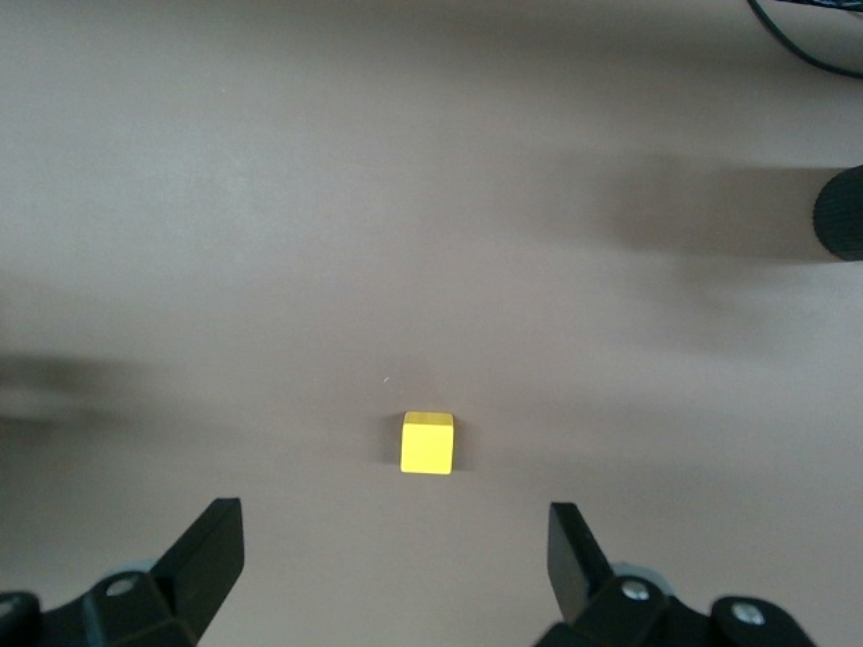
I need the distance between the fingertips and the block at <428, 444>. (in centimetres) 34.7
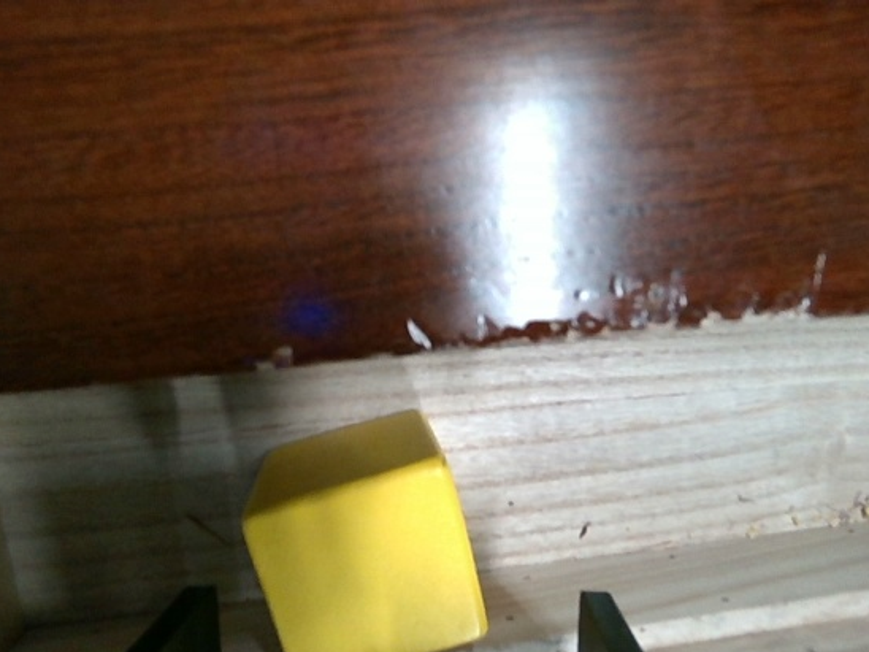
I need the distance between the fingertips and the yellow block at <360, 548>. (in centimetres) 3.4
